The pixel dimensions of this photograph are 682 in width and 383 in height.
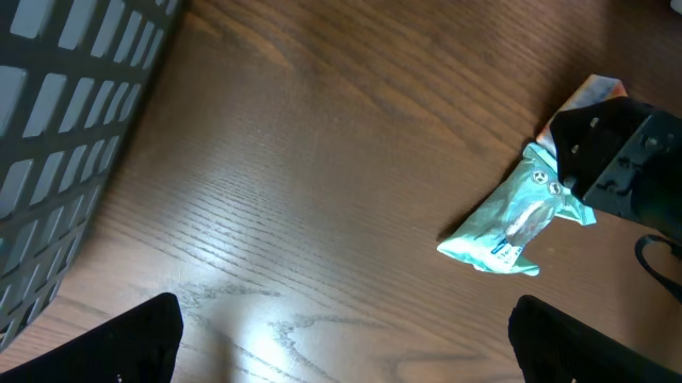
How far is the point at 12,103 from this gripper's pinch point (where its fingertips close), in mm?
149

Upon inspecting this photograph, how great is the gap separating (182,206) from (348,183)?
139 mm

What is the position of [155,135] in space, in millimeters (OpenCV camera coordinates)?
(-148, -45, 270)

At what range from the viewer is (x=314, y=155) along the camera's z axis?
0.289 meters

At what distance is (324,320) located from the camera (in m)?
0.322

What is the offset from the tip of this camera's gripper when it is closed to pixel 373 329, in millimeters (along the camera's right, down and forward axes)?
(29, 97, 235)

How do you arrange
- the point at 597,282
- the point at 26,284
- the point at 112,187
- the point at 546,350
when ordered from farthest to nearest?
the point at 597,282 → the point at 112,187 → the point at 26,284 → the point at 546,350

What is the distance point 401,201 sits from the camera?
307 mm

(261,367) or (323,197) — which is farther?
(261,367)

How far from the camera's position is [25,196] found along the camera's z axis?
167mm

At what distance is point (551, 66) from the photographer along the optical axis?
0.983 ft

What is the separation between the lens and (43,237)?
204 millimetres

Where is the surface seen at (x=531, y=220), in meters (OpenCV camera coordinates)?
(0.153, 0.023, 0.280)

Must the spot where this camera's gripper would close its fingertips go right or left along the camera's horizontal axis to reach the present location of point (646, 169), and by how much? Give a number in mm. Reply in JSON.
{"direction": "right", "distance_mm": 182}

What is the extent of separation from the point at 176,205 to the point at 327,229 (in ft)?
0.416

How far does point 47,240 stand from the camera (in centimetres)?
21.2

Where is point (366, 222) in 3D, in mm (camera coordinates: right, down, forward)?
(20, 27, 307)

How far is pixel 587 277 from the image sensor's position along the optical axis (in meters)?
0.349

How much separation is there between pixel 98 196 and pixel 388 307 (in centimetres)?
26.4

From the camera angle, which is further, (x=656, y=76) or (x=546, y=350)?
(x=656, y=76)

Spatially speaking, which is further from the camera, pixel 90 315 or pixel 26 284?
pixel 90 315

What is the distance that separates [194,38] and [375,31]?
0.140 m

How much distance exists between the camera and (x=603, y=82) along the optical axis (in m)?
0.282

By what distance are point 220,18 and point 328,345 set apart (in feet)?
0.970

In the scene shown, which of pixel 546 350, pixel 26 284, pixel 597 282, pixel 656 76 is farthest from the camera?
pixel 597 282

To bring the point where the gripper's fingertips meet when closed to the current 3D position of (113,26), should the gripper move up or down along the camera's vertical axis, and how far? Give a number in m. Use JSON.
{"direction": "up", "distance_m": 0.122}

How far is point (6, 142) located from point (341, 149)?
204 millimetres
